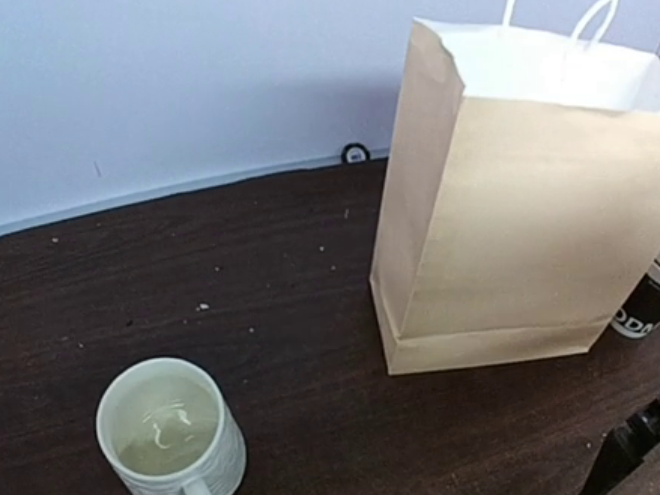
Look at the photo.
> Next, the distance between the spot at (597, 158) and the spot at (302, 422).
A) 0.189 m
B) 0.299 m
B
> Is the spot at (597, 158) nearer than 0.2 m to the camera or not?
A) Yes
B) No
B
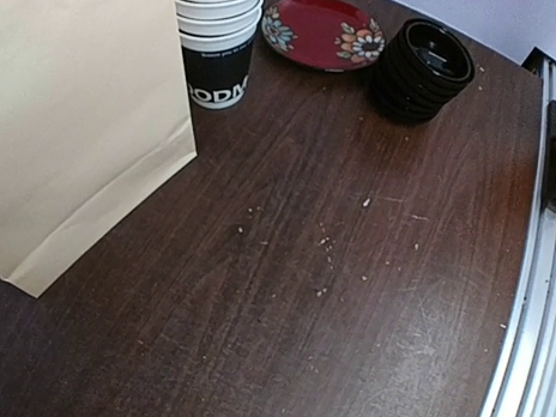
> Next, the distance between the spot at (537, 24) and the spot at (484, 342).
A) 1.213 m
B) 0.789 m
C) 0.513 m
C
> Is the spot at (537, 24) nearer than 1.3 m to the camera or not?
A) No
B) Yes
B
